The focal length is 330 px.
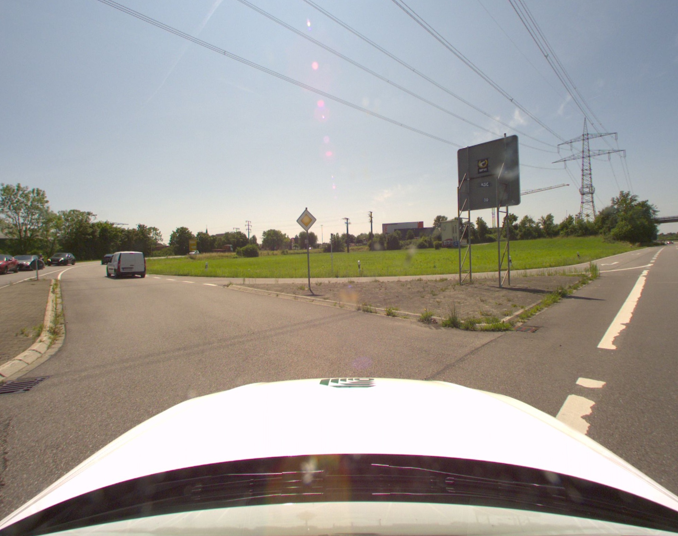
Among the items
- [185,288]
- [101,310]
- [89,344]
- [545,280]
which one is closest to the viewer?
[89,344]

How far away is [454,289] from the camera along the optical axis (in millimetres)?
11049

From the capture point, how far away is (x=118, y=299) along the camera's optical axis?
39.2 feet

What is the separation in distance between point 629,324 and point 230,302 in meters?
9.77

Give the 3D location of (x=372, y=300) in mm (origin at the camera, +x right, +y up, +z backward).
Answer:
(951, -880, -9386)

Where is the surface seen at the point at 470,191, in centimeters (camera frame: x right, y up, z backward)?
(525, 304, -1312)

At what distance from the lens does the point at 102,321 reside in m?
7.97

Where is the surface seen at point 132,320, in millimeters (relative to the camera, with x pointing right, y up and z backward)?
(-4891, -1205, -8036)

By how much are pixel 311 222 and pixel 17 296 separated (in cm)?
1117

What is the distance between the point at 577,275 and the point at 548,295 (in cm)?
775

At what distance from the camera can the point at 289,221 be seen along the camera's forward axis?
40.7ft

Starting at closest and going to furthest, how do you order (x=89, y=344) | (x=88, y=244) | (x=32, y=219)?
(x=89, y=344)
(x=32, y=219)
(x=88, y=244)

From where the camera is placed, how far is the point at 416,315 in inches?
296

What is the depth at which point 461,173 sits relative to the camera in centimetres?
1336

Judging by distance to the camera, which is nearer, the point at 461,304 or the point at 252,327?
the point at 252,327

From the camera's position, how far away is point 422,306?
27.4ft

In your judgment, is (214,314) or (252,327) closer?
(252,327)

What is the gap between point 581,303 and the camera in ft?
28.2

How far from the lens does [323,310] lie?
8.79 meters

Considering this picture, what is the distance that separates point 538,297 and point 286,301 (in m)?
7.19

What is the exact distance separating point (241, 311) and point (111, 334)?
115 inches

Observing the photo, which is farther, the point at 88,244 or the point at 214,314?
the point at 88,244

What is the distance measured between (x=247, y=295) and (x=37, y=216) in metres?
49.2
